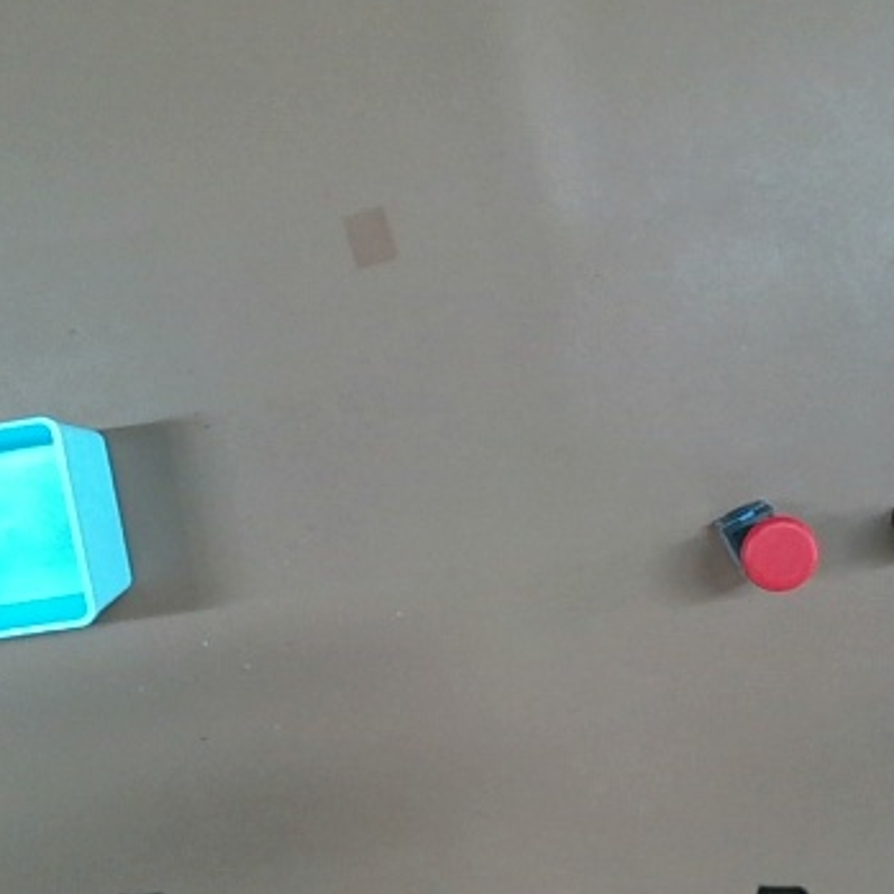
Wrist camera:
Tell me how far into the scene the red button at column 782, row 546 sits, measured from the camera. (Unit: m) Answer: about 0.500 metres
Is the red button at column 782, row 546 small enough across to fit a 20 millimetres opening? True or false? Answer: false
